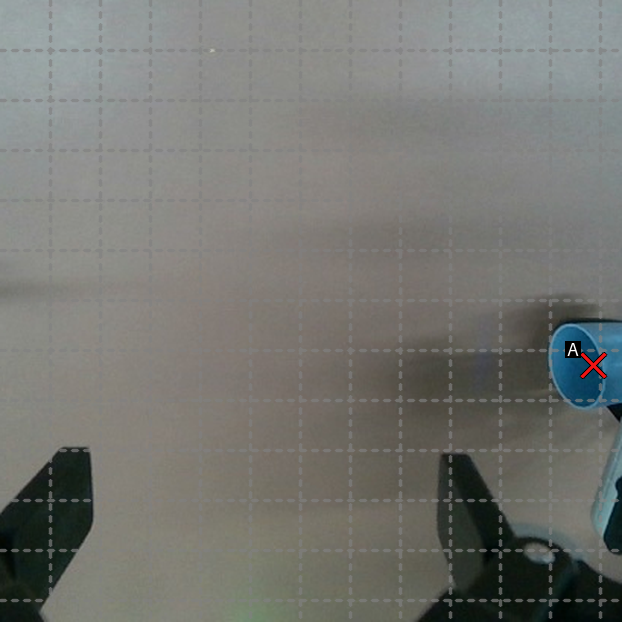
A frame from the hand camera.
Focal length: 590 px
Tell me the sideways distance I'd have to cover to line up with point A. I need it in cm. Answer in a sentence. Centering the tool tip on point A calls for a sideways translation of 25.9 centimetres to the right.
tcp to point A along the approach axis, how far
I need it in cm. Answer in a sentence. Counting only the direction the gripper points, point A is ahead of the jaw tips by 33.4 centimetres.
